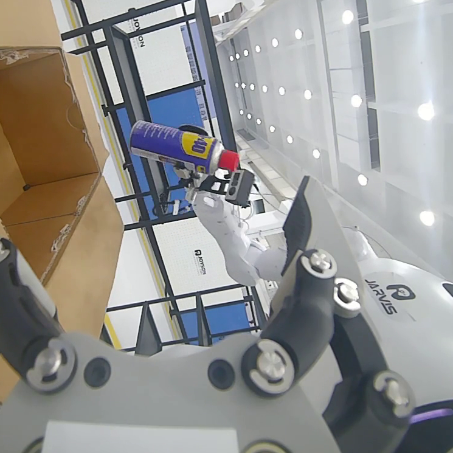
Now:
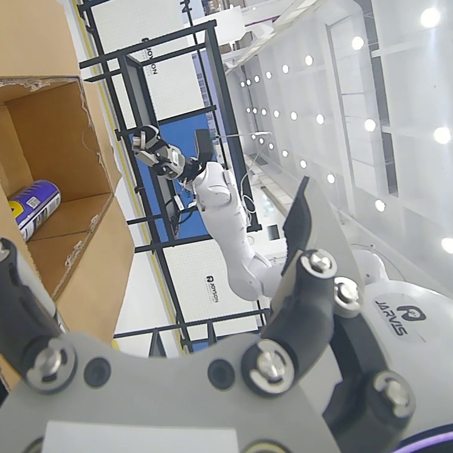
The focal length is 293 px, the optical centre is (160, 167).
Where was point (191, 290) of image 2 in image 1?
[180, 264]
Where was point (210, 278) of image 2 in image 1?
[198, 251]
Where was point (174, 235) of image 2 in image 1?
[163, 212]
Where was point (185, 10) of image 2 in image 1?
out of view
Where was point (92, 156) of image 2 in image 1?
[77, 134]
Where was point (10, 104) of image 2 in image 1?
out of view
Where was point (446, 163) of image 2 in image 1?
[428, 140]
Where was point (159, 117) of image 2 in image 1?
[146, 92]
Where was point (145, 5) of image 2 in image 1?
out of view
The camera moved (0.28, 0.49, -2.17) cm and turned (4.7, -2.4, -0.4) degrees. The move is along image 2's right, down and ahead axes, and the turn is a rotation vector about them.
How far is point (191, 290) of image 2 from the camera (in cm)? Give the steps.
Match in image 1: (180, 264)
Lens distortion: small
With the camera's turn undone = (180, 264) rotated by (-4.7, 2.4, 0.4) degrees = (192, 292)
Parallax in y = 292 - 290 = 2 px, too small to triangulate
Depth ≈ 360.2 cm
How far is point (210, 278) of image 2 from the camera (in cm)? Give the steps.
Match in image 1: (198, 251)
Lens distortion: small
With the camera's turn undone = (198, 251) rotated by (-4.7, 2.4, 0.4) degrees = (211, 279)
Parallax in x = 211 - 210 = 1 px, too small to triangulate
Depth ≈ 354.3 cm
